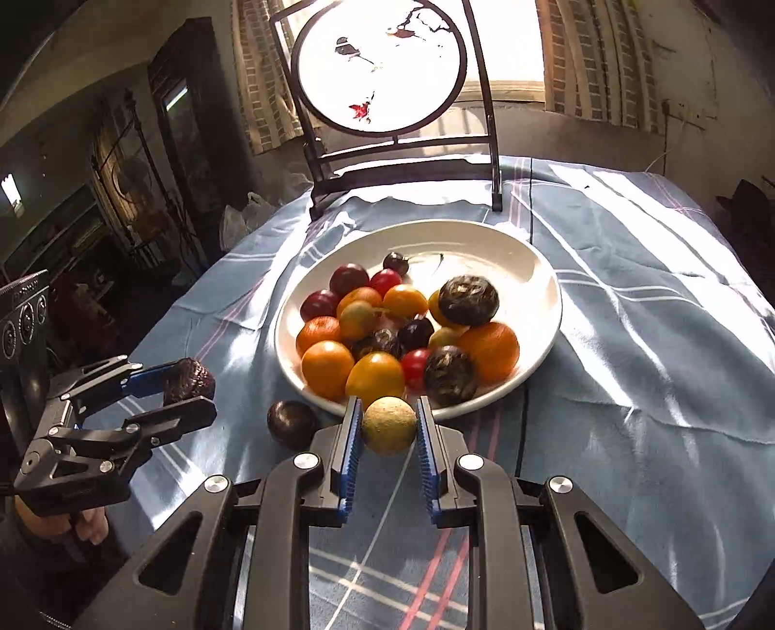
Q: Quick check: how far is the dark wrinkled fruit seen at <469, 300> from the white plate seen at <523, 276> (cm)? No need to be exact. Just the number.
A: 11
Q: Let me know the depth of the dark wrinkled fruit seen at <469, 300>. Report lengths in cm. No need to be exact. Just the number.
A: 19
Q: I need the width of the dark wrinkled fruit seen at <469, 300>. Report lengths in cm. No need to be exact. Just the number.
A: 4
